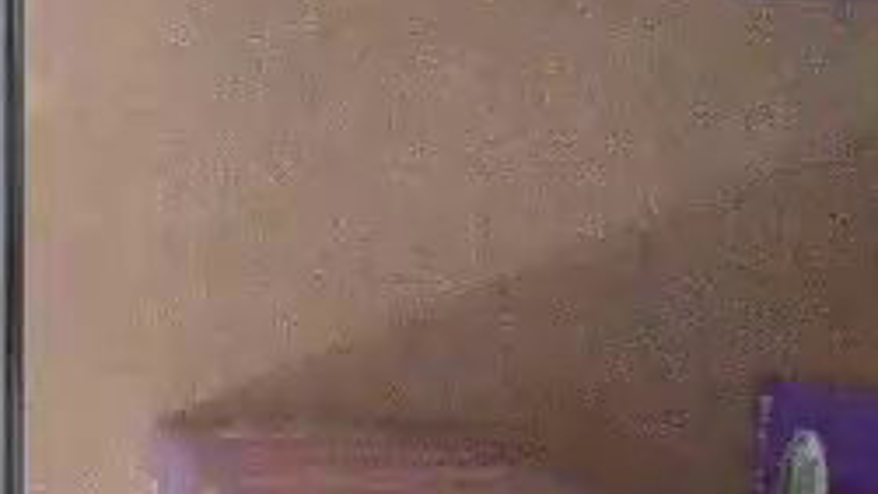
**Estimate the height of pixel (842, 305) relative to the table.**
0.000 metres

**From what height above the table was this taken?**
0.365 metres

